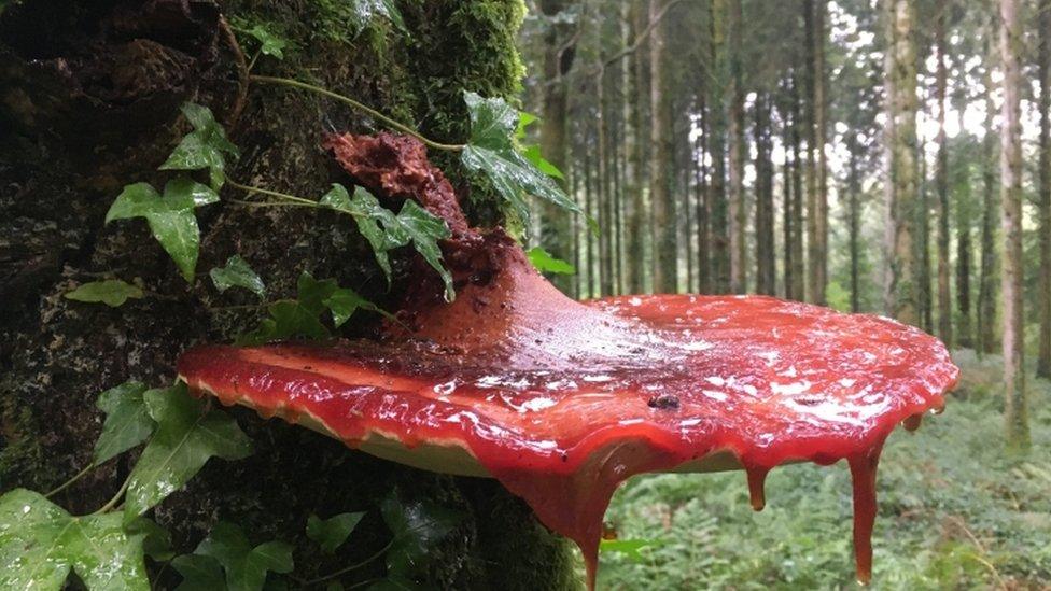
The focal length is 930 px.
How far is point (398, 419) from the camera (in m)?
0.27
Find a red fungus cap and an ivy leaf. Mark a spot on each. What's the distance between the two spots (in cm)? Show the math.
Red fungus cap: pixel (598, 387), depth ≈ 29.4 cm
Ivy leaf: pixel (179, 447), depth ≈ 31.4 cm
Offset across the image ≈ 14.2 cm
Depth offset = 31.4 − 29.4 = 2.0 cm
Total distance = √(offset across the image² + depth offset²) = √(14.2² + 2.0²) = 14.3 cm
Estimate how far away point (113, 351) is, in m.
0.34
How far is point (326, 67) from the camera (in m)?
0.40
